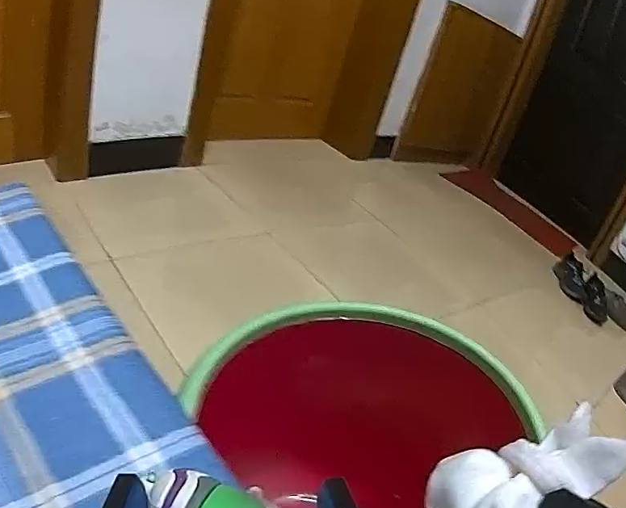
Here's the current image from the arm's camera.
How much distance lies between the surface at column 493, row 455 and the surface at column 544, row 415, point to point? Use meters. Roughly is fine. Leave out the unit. 1.2
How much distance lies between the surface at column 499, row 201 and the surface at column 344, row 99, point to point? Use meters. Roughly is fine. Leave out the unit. 1.0
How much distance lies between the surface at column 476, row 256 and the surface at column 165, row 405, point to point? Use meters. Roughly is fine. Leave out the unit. 1.8
